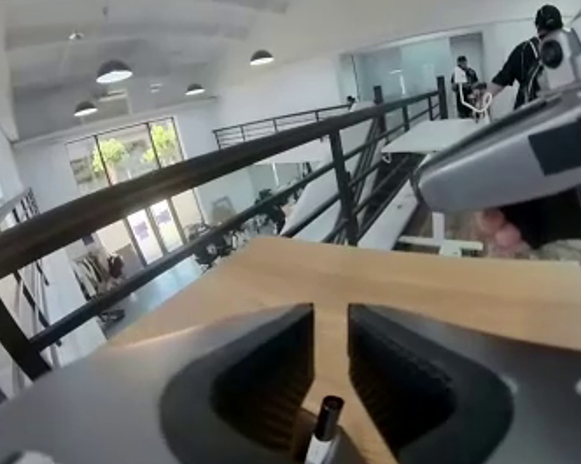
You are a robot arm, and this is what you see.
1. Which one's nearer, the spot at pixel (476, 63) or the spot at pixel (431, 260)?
the spot at pixel (431, 260)
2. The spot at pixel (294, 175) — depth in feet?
around 23.6 ft
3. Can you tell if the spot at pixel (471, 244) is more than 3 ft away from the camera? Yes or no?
yes
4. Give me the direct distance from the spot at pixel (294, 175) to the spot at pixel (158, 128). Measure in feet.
around 12.6 ft
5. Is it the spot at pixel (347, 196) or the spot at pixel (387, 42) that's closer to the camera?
the spot at pixel (347, 196)
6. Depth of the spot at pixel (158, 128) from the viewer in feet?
around 20.5 ft
